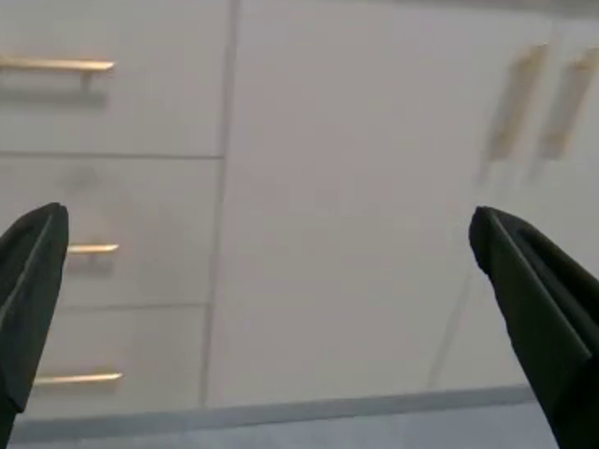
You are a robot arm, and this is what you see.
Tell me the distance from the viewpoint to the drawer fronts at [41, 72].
Roughly 550 mm
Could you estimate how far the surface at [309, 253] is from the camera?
Roughly 786 mm
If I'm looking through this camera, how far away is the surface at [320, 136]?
Roughly 692 mm
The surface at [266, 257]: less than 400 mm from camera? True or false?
False
